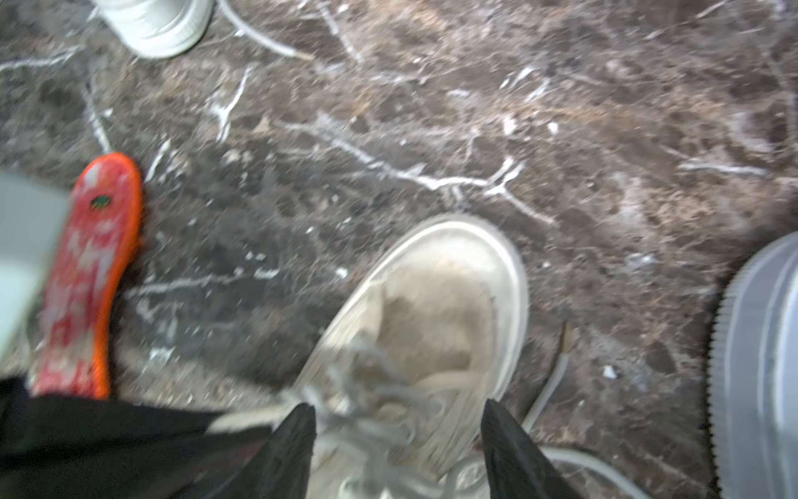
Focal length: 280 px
### Would a 4 inches advance of the TCP along its approach vector fall short of the shoe @ (159, 28)? Reply YES or NO.
YES.

### Does the shoe @ (159, 28) appear on the left or right relative to the tool tip?
Left.

